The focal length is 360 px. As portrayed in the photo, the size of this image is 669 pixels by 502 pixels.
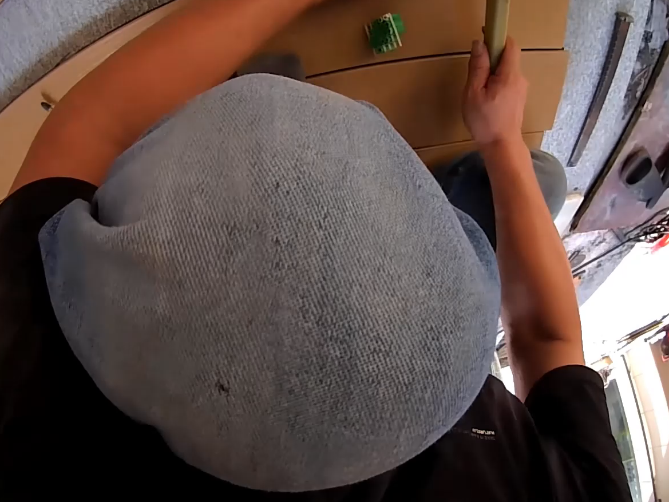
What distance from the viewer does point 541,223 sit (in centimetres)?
34.4

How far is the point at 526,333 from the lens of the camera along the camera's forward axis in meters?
0.350

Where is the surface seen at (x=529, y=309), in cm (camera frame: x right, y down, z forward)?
(21.4, 6.8, 34.7)

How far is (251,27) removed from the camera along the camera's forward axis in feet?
0.717

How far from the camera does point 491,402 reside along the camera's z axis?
23.0cm

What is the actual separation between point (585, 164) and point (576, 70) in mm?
253

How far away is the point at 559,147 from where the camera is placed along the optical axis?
0.545 meters

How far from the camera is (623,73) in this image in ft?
1.286

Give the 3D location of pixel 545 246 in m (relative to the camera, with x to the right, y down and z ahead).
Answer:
(0.228, -0.003, 0.336)

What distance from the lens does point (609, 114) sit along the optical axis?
47.1 cm

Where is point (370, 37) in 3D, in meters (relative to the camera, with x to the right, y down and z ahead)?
(0.036, -0.239, 0.344)

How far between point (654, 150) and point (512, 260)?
74.1 cm

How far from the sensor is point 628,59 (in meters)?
0.367

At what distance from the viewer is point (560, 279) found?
0.326 metres
